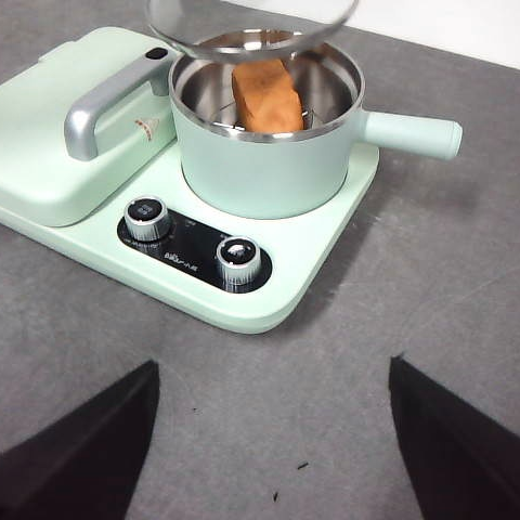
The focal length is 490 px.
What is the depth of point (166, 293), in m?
0.371
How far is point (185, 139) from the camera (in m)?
0.385
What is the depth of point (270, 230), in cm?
40.4
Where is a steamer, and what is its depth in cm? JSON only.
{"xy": [274, 152], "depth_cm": 35.5}
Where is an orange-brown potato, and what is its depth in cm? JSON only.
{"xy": [265, 96], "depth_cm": 38.6}
